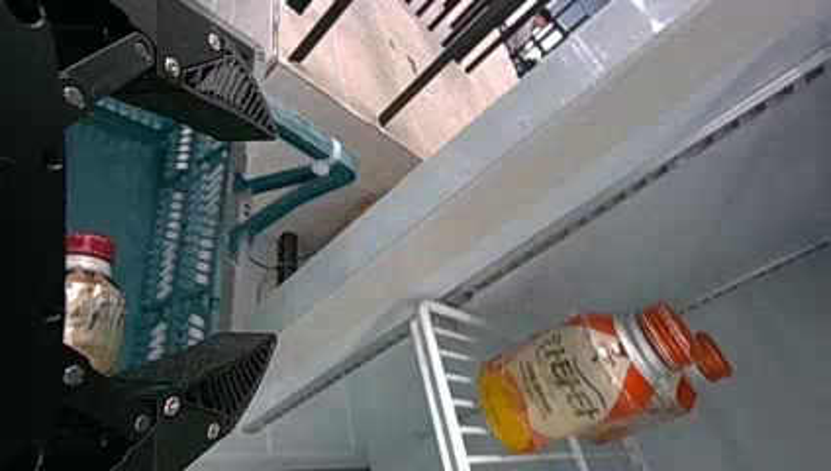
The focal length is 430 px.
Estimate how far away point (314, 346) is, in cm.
34.8
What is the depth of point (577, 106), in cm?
21.4
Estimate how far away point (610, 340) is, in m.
0.241
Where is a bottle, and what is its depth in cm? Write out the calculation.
Position in the image: (573, 385)
Edges: (491, 425), (687, 326)
Size in pixels = √((687 − 491)² + (425 − 326)²) = 220 px
Actual size ≈ 12.9 cm
Depth = focal length × actual size / size in pixels = 430 × 12.9 / 220 = 25.2 cm
